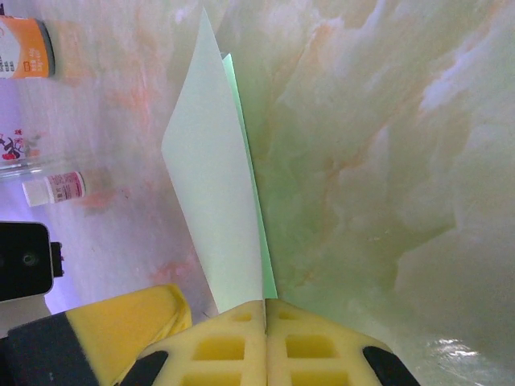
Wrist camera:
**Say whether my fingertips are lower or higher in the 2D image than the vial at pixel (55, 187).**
lower

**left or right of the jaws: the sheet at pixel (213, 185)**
left

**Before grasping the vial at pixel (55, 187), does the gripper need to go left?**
yes

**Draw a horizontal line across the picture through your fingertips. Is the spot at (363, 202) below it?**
no

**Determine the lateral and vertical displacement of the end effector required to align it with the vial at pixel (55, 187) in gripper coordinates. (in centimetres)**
left: 21.0 centimetres, then down: 5.5 centimetres

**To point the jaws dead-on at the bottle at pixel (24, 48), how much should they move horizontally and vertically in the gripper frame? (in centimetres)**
left: 21.2 centimetres, then up: 7.4 centimetres

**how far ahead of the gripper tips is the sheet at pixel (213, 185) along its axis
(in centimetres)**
roughly 6.3 centimetres

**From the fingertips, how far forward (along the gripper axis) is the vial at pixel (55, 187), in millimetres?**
roughly 219 millimetres

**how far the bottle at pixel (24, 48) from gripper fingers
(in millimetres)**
roughly 326 millimetres

